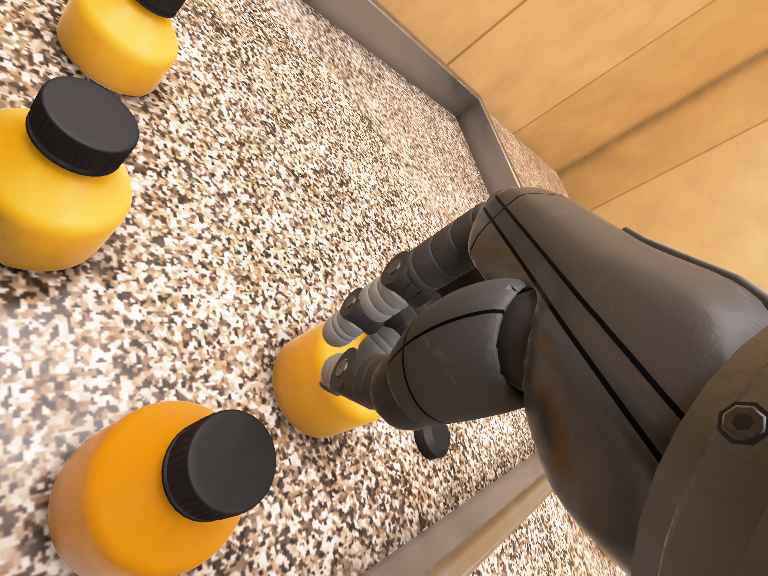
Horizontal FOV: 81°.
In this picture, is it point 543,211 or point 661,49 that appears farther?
point 661,49

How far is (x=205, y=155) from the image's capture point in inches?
12.85

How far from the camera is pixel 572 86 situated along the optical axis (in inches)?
49.94

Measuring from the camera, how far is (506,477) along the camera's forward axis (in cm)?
43.5

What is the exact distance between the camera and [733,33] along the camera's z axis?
1.268 metres

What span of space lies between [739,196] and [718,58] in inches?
16.75

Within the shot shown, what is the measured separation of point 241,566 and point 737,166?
178.1 centimetres

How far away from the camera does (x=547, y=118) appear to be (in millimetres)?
1384

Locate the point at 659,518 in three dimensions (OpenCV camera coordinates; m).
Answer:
(0.027, 0.023, 0.045)

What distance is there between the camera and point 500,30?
0.991 m

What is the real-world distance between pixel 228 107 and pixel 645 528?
39.8 centimetres

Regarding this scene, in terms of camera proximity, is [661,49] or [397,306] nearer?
[397,306]

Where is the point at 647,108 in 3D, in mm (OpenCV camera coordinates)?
(888, -605, 1518)

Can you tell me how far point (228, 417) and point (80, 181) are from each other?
11.6 centimetres

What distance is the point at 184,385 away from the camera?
9.52 inches

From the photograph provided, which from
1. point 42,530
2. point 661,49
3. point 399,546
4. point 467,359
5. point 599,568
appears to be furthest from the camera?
point 661,49

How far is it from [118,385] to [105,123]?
0.120 m

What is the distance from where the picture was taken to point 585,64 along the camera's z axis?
119.4cm

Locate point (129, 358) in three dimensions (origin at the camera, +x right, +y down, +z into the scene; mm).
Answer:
(-128, 35, 226)

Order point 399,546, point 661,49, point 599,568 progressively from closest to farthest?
1. point 399,546
2. point 599,568
3. point 661,49

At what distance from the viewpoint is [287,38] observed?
49.8 centimetres

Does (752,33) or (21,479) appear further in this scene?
(752,33)

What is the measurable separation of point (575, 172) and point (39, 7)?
1.761m
